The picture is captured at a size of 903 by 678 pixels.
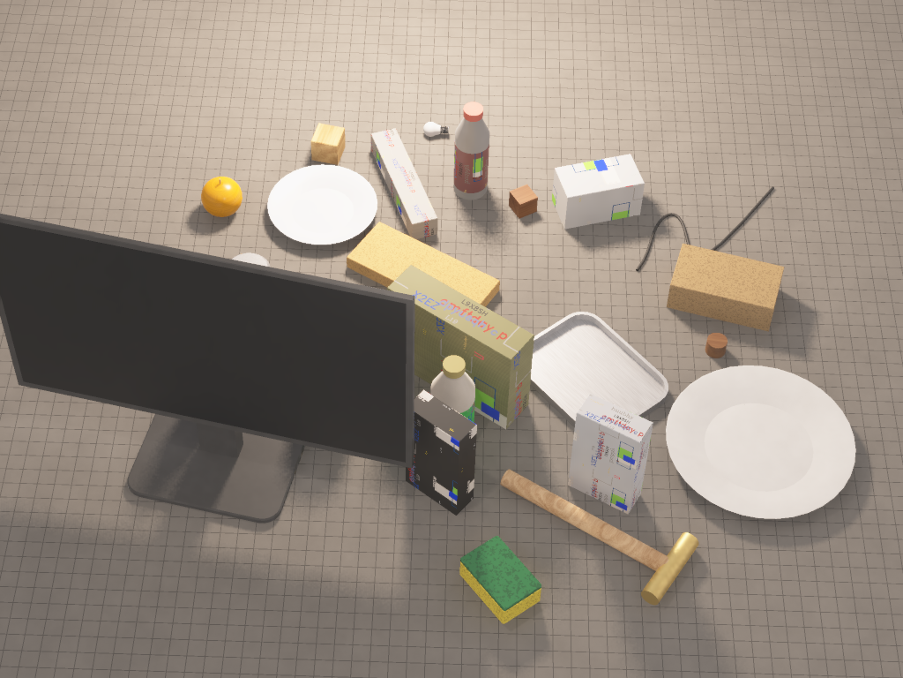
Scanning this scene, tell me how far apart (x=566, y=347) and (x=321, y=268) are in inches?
15.61

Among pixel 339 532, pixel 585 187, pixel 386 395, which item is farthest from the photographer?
pixel 585 187

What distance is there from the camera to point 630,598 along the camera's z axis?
2.41 m

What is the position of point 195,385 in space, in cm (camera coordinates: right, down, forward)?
(-33.8, 6.1, 240.7)

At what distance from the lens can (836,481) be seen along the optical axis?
2.52 m

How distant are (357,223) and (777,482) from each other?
0.76m

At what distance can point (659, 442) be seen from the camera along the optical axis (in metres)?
2.58

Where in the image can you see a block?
(328, 144)

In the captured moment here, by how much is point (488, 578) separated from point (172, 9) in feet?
4.19

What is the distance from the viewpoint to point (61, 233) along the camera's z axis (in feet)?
7.32

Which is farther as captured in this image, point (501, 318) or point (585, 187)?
point (585, 187)

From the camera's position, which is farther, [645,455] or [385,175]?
[385,175]

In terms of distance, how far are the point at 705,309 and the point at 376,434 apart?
59.9 centimetres

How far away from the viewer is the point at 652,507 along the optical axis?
2507 millimetres

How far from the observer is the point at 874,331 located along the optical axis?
2714mm

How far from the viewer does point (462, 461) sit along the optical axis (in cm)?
240.3

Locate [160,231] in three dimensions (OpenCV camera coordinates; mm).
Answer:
(-448, -165, 2813)

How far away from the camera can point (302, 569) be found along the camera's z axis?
2432 mm
